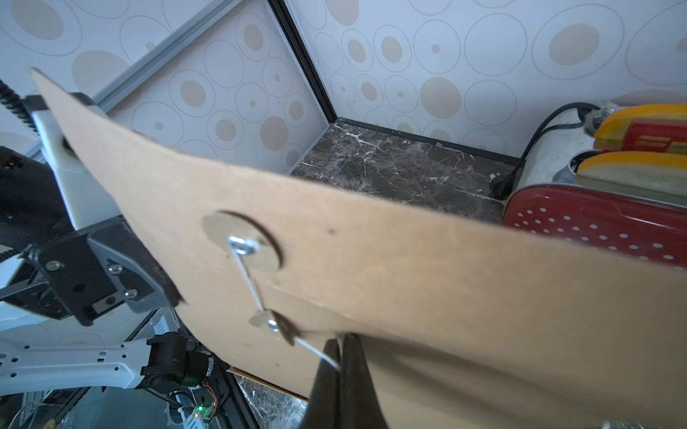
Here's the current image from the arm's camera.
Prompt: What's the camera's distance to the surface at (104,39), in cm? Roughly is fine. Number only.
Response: 48

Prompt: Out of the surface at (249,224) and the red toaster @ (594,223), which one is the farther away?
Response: red toaster @ (594,223)

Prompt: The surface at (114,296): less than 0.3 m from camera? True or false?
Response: True.

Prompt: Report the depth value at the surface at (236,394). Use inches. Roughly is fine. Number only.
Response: 20

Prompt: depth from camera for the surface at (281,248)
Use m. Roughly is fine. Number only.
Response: 0.07

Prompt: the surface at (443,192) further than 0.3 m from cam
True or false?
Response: True.

